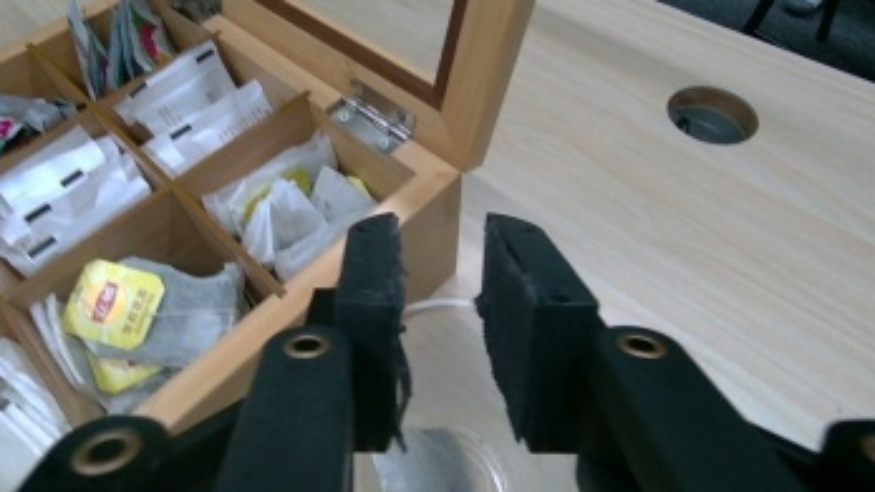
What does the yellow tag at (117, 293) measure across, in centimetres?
Close to 3.1 centimetres.

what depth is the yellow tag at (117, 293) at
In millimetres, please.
The depth is 199 millimetres.

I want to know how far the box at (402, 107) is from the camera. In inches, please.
Maybe 8.7 inches.

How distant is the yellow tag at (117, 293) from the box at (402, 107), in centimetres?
Roughly 12.9 centimetres in a straight line.

